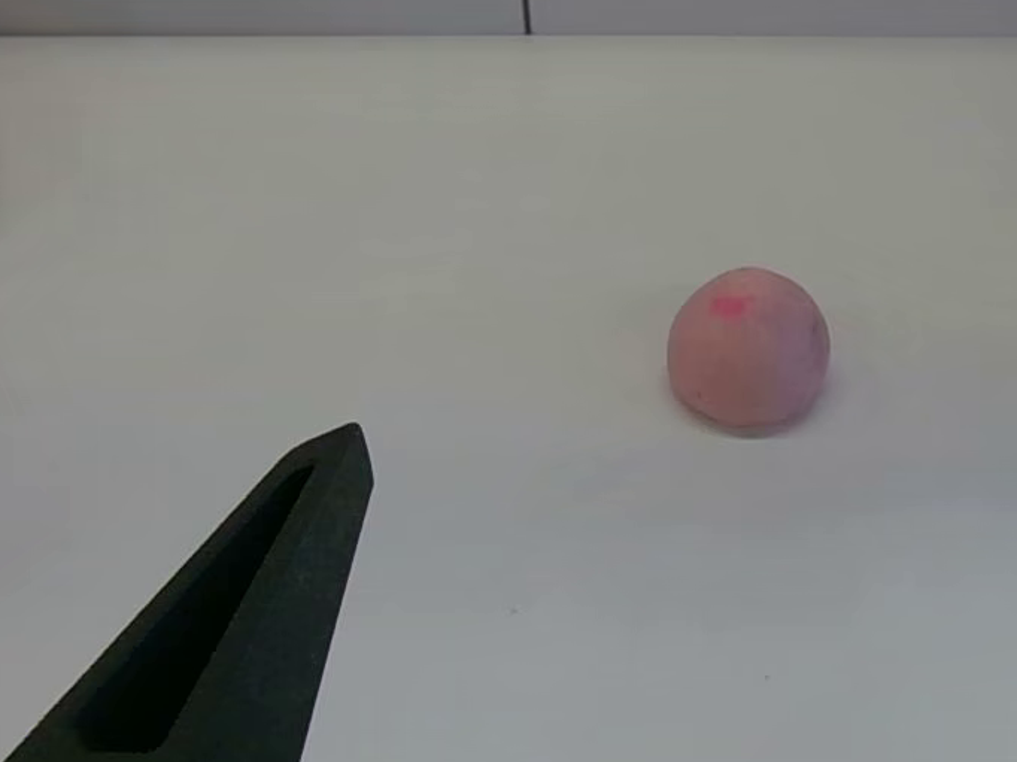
The distance between the lens and the peach is 35.7 cm.
The width across the peach works out to 6.2 cm.
